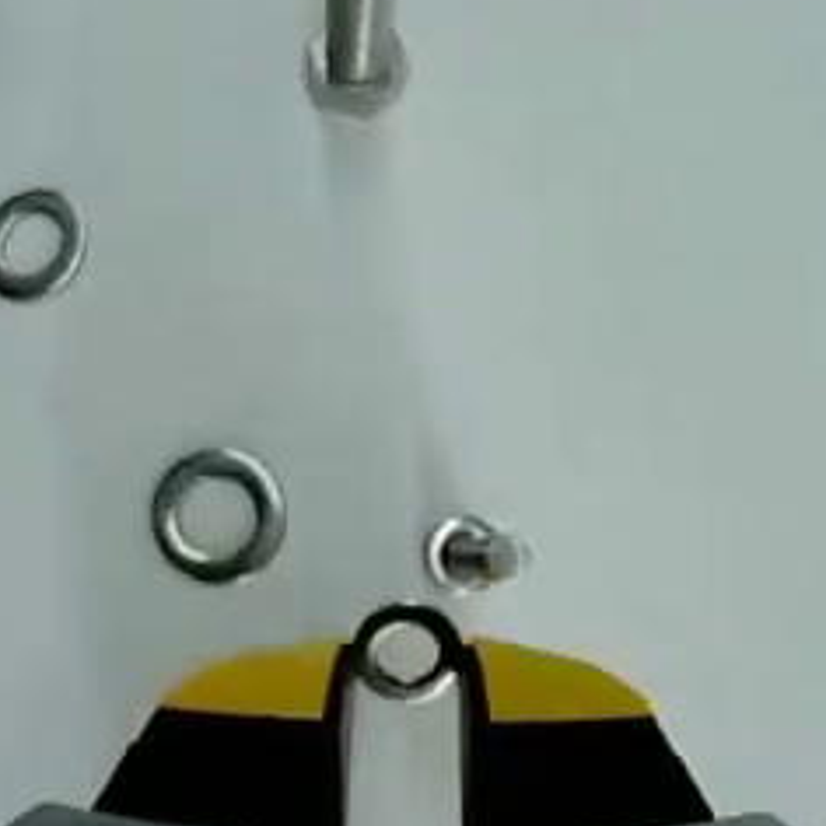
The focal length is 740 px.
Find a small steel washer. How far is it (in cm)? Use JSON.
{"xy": [236, 467], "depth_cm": 19.3}
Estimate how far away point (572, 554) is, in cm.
19.1
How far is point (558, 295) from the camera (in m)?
0.213
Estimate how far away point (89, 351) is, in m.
0.201
